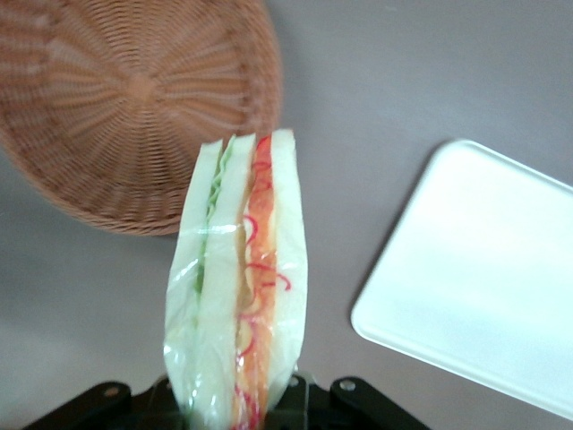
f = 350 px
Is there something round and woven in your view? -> Yes, there is.
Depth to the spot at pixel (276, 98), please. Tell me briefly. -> Roughly 33.0 centimeters.
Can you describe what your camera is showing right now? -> A sandwich in clear wrapping is at the black gripper, with a round brown wicker basket at the upper left and a white rectangular tray at the right, over a plain grey surface.
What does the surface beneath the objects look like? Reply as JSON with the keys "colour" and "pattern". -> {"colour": "grey", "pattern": "plain"}
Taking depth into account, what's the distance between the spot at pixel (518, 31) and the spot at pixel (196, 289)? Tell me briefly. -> Around 41.7 centimeters, point to point.
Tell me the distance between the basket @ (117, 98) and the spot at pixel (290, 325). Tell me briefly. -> Roughly 34.9 centimeters.
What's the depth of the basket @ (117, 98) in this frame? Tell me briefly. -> Maybe 36.9 centimeters.
